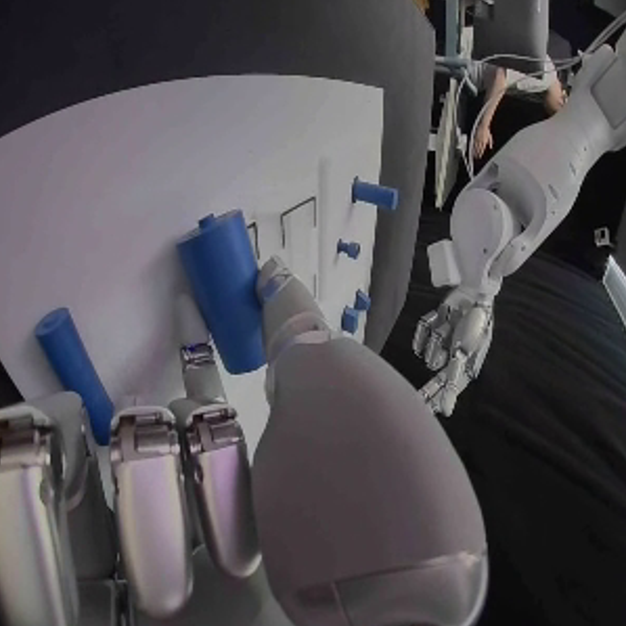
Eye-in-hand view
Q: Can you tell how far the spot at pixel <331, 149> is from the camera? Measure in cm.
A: 23 centimetres
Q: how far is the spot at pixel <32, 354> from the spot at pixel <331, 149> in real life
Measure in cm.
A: 23 centimetres
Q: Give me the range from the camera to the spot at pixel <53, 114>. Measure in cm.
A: 6 centimetres
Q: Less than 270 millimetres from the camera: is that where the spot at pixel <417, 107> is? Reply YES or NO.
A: NO
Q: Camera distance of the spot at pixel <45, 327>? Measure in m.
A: 0.07 metres
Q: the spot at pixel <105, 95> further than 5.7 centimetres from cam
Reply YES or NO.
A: YES
